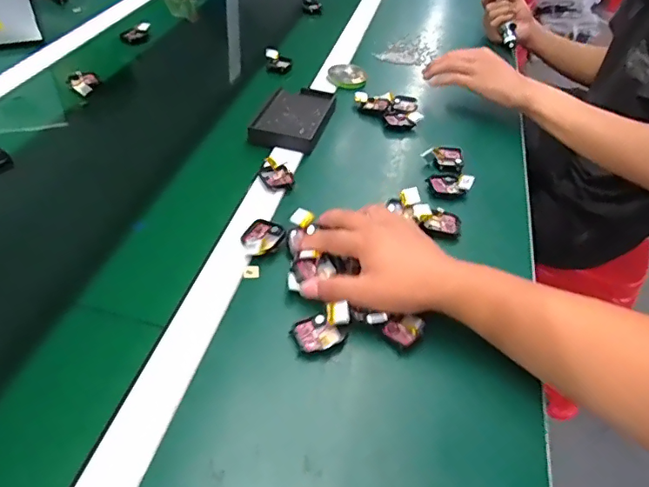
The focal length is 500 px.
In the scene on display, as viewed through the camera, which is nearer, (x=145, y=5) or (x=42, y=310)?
(x=42, y=310)

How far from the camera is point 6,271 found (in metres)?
0.522

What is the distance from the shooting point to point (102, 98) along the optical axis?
4.190ft

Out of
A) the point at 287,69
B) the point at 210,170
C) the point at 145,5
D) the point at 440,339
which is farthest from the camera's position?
the point at 145,5

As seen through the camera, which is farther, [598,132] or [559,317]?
[598,132]

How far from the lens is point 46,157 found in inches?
46.48

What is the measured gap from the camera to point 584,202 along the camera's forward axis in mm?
903

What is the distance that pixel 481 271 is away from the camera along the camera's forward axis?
444 mm

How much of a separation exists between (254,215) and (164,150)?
3.086ft

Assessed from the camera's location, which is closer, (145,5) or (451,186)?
(451,186)

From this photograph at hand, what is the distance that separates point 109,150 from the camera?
130.8 centimetres

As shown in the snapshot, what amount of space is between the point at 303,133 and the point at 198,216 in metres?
0.194

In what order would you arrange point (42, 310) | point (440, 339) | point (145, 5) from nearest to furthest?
point (440, 339)
point (42, 310)
point (145, 5)

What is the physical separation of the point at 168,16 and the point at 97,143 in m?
0.391

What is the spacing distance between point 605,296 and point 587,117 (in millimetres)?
458

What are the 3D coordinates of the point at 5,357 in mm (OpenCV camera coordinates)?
(-309, 111, 482)

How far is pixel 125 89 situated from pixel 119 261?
969 mm

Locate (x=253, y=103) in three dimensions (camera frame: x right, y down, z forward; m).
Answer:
(-0.106, -0.210, 0.743)

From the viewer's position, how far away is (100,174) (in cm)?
129.3

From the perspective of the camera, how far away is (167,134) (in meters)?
1.407

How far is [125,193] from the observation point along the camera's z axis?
1343mm

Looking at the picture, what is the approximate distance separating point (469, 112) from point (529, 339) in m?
0.471

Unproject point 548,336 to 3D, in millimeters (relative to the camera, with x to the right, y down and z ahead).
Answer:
(184, 76, 408)
